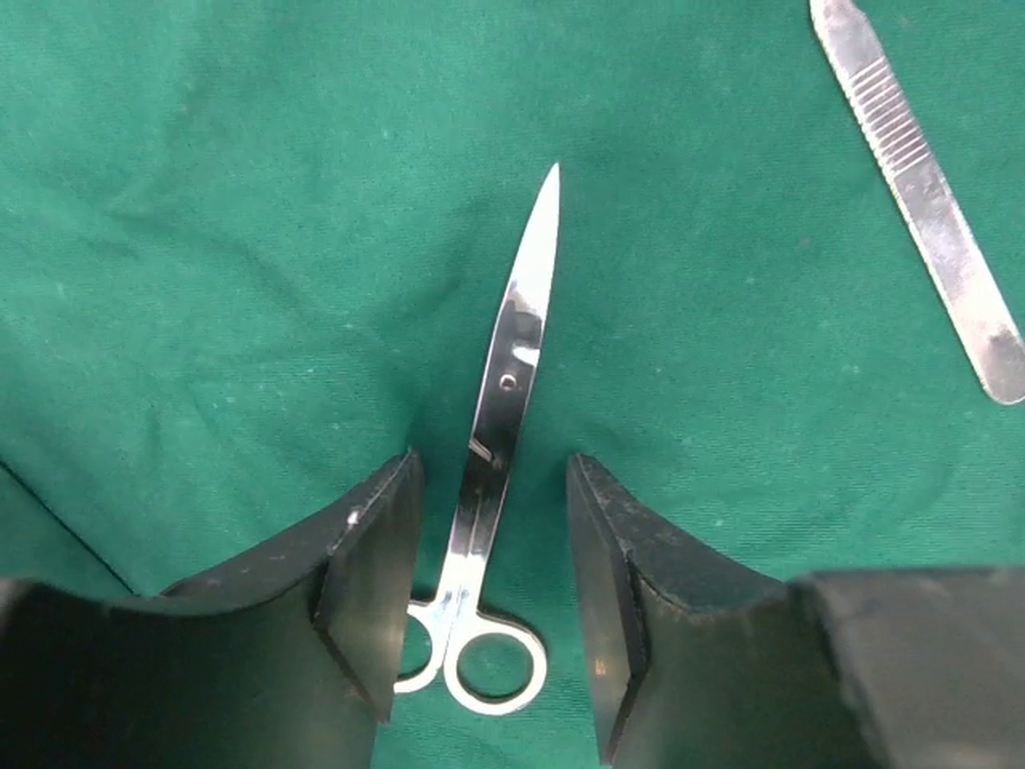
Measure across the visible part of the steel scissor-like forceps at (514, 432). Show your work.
Physical size ≈ 13.2 cm
Edges: (464, 707), (560, 187)
Apparent size = √((560 - 464)² + (707 - 187)²) = 529 px
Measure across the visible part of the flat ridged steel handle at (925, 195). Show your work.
Physical size ≈ 1.0 cm
Edges: (900, 208), (946, 186)
Apparent size = √((946 - 900)² + (208 - 186)²) = 51 px
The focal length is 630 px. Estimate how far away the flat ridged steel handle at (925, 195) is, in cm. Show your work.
Depth = focal length · physical size / apparent size = 630 · 1.0 / 51 = 12.4 cm
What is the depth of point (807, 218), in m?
0.133
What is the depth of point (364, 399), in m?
0.145
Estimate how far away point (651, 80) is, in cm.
12.6
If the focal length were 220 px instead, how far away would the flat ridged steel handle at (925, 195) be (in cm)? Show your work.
Depth = focal length · physical size / apparent size = 220 · 1.0 / 51 = 4.3 cm
